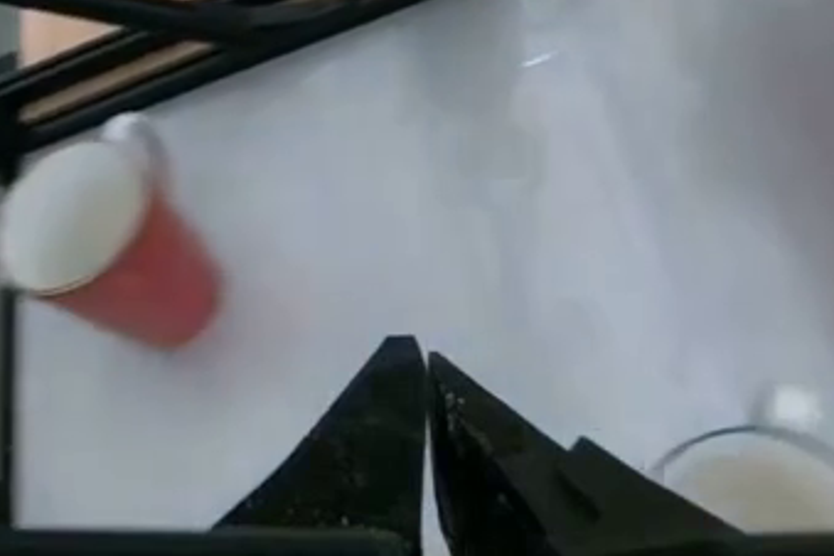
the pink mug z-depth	406 mm
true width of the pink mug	90 mm
